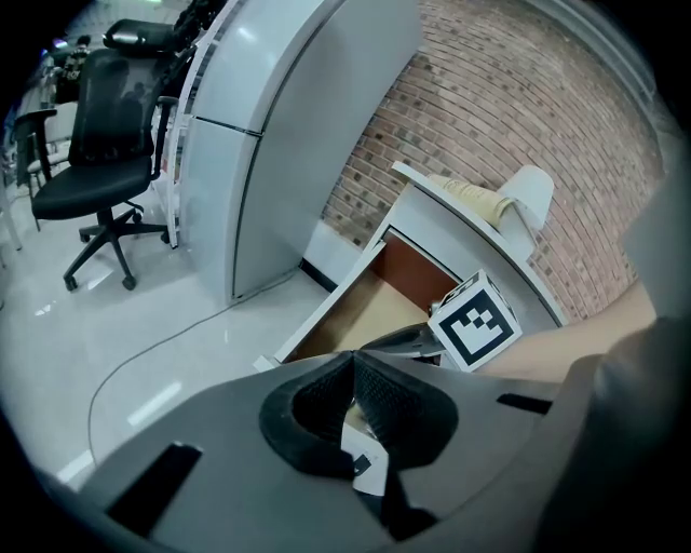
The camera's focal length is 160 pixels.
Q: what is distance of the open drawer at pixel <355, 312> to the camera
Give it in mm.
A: 336 mm
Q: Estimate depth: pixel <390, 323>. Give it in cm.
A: 34.7 cm
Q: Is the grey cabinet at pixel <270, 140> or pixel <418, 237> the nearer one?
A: Pixel <418, 237>
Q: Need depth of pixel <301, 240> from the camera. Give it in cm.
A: 89.4 cm
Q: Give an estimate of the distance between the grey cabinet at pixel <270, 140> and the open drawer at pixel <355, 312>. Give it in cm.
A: 49.8 cm
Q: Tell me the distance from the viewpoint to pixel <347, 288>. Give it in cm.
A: 25.7 cm
